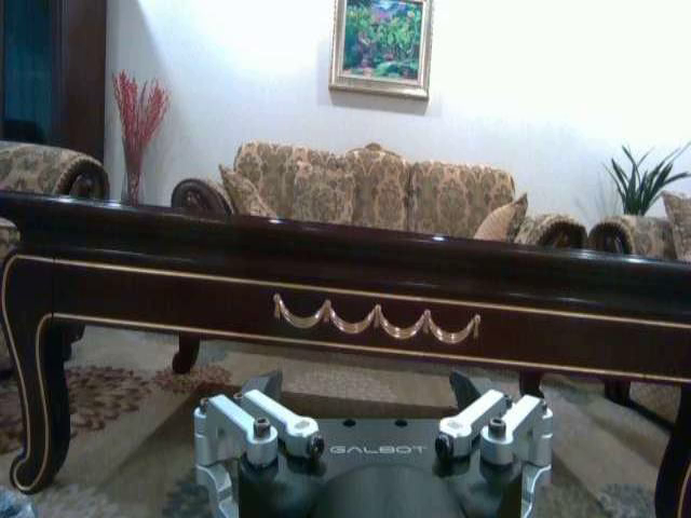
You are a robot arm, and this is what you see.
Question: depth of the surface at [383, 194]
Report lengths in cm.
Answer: 248.4 cm

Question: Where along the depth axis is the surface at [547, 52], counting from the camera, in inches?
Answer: 106.7 in

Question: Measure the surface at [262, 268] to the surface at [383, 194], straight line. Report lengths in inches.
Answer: 71.2 in

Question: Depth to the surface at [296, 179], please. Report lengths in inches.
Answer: 93.0 in

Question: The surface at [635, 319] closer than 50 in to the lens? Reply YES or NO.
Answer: YES

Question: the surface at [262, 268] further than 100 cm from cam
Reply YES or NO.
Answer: NO

